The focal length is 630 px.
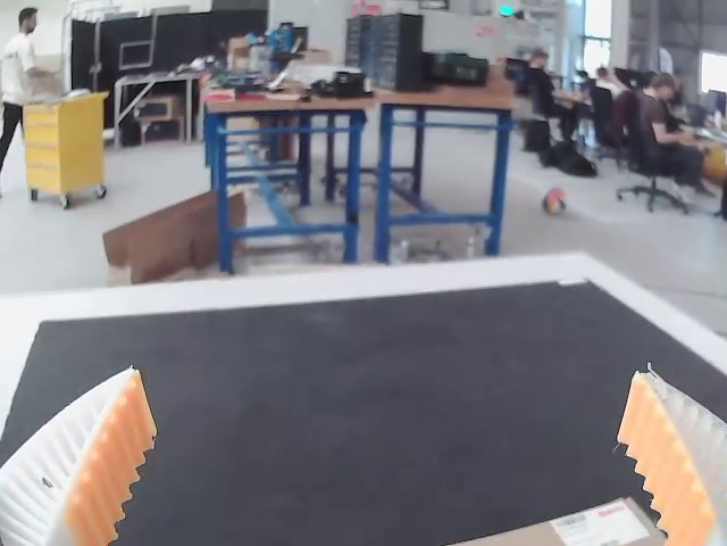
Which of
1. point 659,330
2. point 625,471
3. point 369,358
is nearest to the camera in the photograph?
point 625,471

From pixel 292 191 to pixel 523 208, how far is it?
1.84m

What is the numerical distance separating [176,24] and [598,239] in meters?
6.32

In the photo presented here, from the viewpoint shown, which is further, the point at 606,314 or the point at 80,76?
the point at 80,76

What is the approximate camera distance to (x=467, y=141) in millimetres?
7208

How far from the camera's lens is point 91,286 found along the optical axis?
2.99m

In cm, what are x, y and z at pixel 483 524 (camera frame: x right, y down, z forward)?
(8.4, 22.1, 53.6)

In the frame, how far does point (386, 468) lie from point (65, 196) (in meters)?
4.81

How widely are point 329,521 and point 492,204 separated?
9.992 feet

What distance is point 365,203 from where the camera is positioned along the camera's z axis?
4.26 m

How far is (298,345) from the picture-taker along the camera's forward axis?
86.1 centimetres

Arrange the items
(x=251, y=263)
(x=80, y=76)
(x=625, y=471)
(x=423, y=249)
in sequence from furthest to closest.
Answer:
(x=80, y=76) → (x=423, y=249) → (x=251, y=263) → (x=625, y=471)

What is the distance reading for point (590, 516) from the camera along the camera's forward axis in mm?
418

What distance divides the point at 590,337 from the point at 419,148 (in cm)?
367.4

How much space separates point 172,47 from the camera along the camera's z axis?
754.2 centimetres

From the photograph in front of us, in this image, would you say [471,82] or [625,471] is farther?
[471,82]

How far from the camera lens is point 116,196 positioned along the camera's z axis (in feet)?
15.64

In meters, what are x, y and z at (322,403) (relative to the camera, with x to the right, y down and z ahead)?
(-0.082, 0.140, 0.727)

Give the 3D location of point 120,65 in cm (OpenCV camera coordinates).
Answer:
(-372.6, -301.1, 738.7)

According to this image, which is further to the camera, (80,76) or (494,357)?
(80,76)

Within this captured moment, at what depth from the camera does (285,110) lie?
10.445ft

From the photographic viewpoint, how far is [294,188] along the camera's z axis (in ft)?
15.41

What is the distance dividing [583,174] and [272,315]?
6.13 meters
